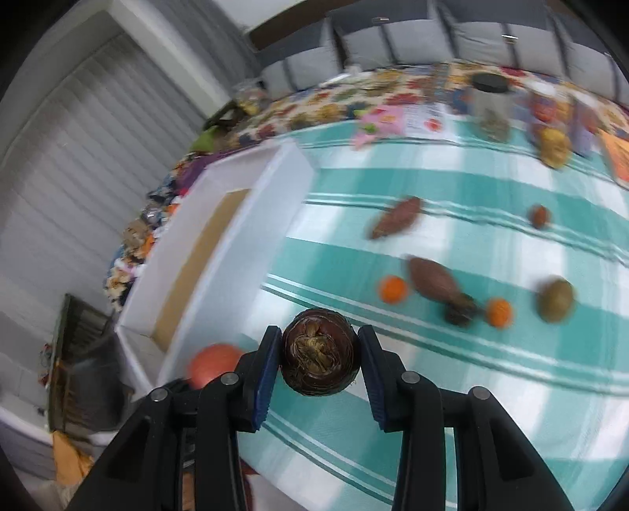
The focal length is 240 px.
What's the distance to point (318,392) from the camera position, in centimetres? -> 10.6 centimetres
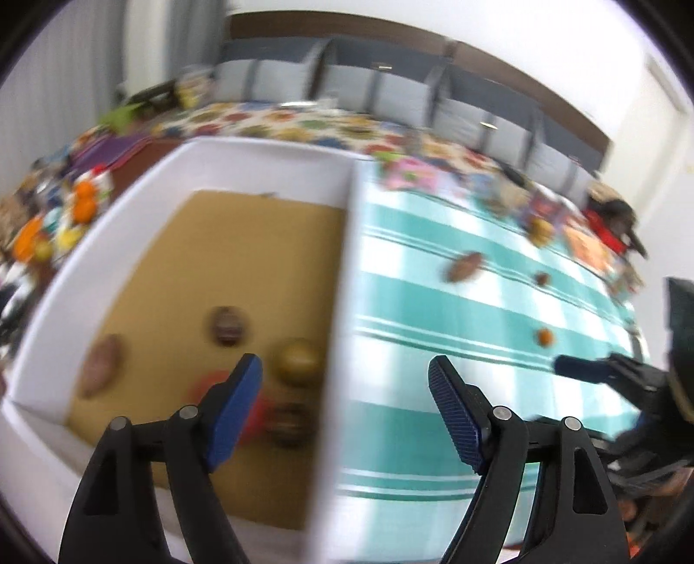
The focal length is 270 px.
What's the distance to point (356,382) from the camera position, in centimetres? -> 26.8 centimetres
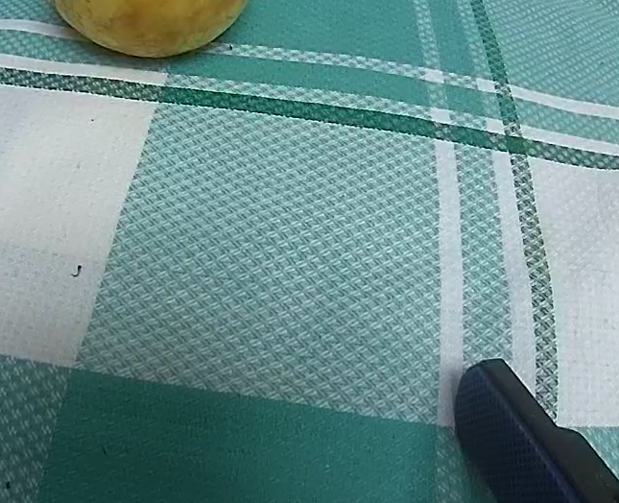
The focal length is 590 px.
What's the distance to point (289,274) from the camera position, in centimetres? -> 12.8 centimetres
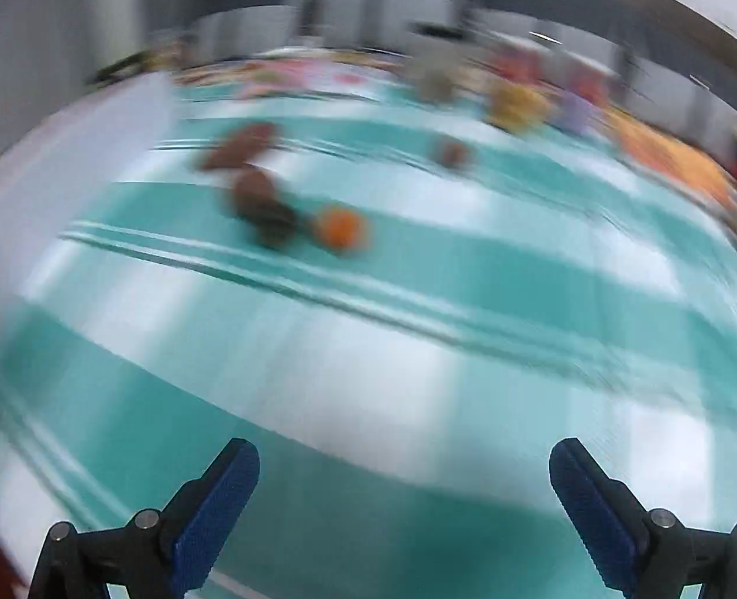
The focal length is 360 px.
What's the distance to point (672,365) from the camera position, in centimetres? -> 17.0 centimetres
